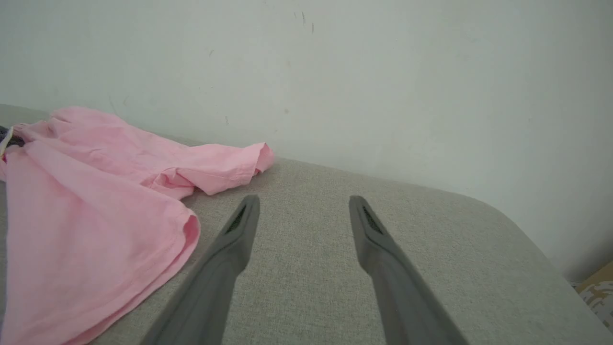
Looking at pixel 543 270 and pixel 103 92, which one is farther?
pixel 103 92

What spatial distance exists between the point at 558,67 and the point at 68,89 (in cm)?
98.6

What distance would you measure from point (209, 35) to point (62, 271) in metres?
0.404

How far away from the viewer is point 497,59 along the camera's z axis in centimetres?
38.8

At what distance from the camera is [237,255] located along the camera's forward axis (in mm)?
82

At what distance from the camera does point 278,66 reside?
17.13 inches

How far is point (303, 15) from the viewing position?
383mm

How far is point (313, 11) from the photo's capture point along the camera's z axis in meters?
0.380

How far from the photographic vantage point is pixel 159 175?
24.2cm

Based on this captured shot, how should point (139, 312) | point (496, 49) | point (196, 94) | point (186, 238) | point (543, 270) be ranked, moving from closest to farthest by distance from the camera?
point (139, 312) → point (186, 238) → point (543, 270) → point (496, 49) → point (196, 94)

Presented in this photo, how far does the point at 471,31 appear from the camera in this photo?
37.1 cm

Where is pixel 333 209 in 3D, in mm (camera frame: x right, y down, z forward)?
(36, 49, 299)

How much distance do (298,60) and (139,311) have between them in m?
0.413

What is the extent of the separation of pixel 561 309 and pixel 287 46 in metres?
0.521

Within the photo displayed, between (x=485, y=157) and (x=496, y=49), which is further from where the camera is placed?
(x=485, y=157)

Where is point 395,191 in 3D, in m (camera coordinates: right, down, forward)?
(0.145, 0.034, 0.374)

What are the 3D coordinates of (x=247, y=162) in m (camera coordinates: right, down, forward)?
(-0.072, -0.010, 0.295)

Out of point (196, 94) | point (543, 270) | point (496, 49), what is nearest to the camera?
point (543, 270)

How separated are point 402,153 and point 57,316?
538mm

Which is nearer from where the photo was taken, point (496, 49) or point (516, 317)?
point (516, 317)

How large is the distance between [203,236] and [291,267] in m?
0.088

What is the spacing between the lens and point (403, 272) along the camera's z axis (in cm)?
6.8

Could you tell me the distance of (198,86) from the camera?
18.73 inches
